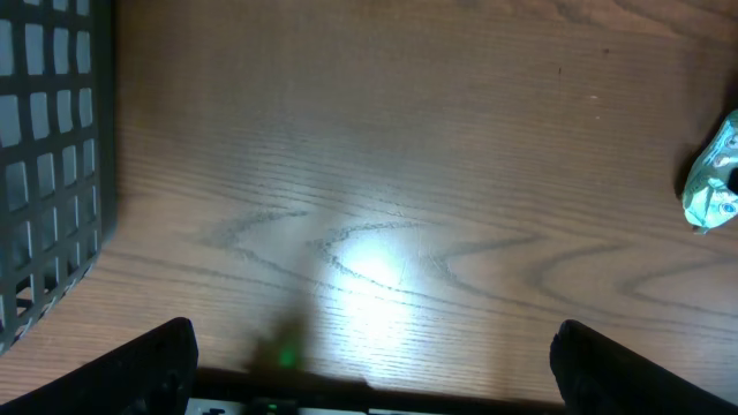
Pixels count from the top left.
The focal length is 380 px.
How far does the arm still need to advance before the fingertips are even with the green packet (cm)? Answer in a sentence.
Looking down the gripper's axis, the fingertips are behind the green packet by 20.3 cm.
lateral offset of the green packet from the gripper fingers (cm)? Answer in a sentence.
The off-center distance of the green packet from the gripper centerline is 27.3 cm right.
